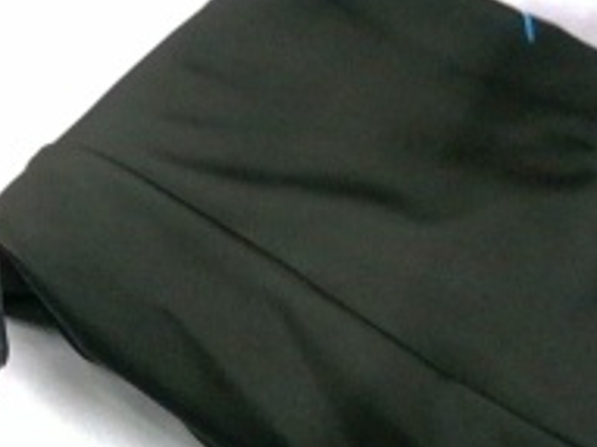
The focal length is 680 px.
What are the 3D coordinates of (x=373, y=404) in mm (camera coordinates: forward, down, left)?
(158, 42, -17)

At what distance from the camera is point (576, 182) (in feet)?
0.725

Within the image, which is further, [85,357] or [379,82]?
[379,82]

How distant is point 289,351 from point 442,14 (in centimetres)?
15.1

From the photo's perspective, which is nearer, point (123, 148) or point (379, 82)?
point (123, 148)

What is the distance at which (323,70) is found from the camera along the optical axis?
0.740 feet

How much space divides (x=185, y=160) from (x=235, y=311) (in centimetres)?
4.7

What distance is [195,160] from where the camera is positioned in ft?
0.608

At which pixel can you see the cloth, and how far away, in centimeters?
(392, 270), 18.2 centimeters

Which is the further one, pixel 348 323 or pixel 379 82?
pixel 379 82

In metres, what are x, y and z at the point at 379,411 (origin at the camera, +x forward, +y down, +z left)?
(0.158, 0.043, -0.018)

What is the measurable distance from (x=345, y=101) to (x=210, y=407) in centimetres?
11.0

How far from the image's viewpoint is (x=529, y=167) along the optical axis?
8.79 inches

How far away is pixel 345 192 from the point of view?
0.196 m

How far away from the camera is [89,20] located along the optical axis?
23.9cm

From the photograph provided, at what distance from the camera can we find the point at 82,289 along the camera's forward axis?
0.510ft

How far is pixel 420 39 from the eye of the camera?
9.59 inches

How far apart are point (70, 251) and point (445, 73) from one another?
0.469 feet
